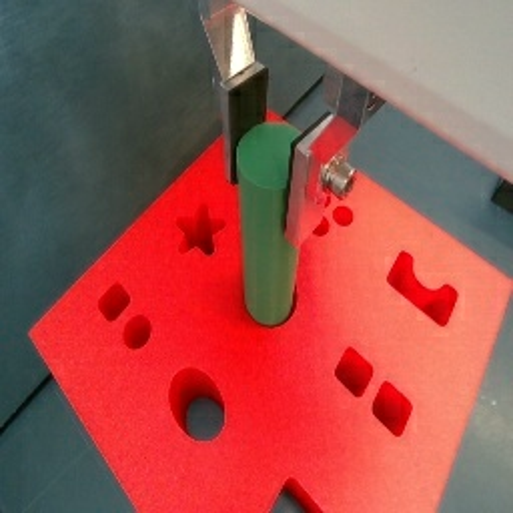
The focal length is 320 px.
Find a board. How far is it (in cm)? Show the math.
Pixel: (141, 381)
Opposite edges: (77, 283), (467, 418)
Size in pixels = sqrt((467 - 77)**2 + (418 - 283)**2) = 413 px
Physical size ~ 25.0 cm
Distance = focal length * physical size / size in pixels = 320 * 25.0 / 413 = 19.4 cm
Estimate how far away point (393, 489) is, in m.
0.160
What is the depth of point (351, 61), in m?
0.068
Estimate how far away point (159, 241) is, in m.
0.228
